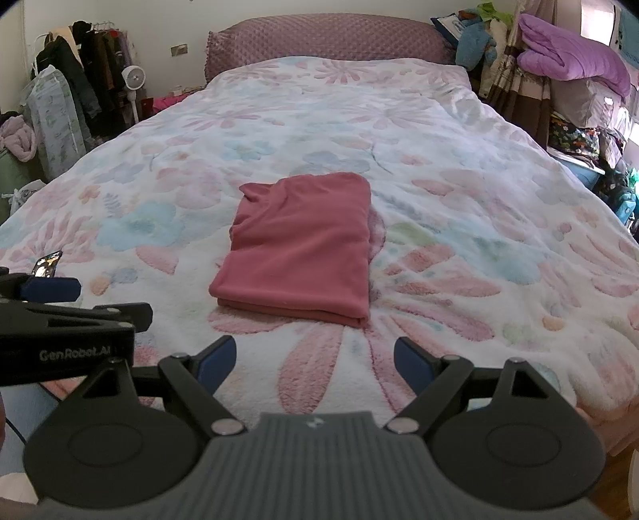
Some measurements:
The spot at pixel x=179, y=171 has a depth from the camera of 61 centimeters.
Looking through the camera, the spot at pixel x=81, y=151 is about 152 centimeters away.
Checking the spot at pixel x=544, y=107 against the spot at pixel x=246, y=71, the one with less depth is the spot at pixel x=544, y=107.
